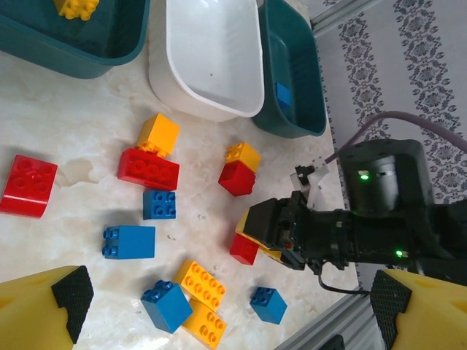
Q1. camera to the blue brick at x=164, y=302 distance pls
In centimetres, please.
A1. Approx. 28.9 centimetres.

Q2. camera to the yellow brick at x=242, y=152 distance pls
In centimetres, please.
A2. Approx. 41.2 centimetres.

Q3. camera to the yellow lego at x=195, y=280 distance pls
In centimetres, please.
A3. Approx. 33.3 centimetres.

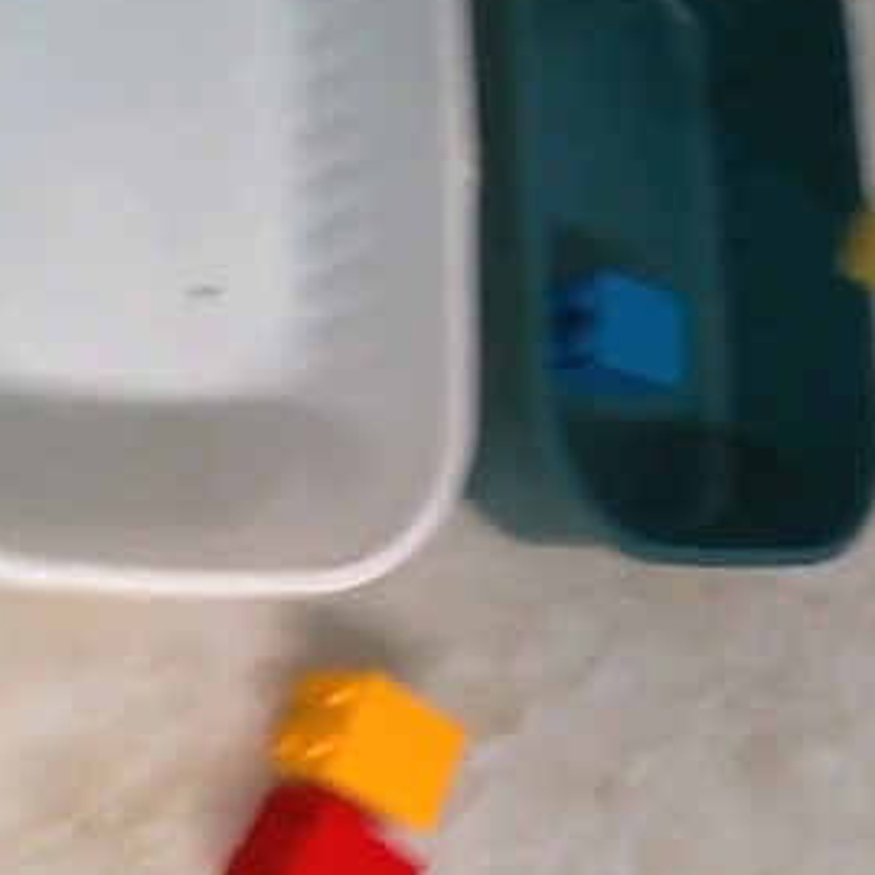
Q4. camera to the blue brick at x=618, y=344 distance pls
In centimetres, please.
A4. Approx. 41.8 centimetres.

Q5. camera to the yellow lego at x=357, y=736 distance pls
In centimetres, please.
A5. Approx. 34.6 centimetres.

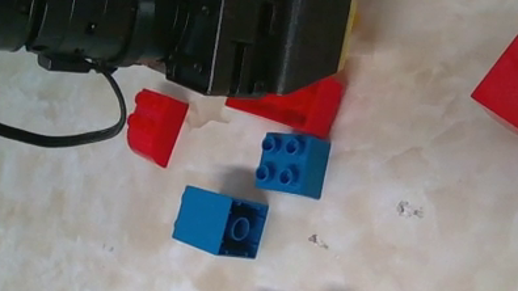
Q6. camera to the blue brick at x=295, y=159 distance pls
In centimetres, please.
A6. Approx. 27.1 centimetres.

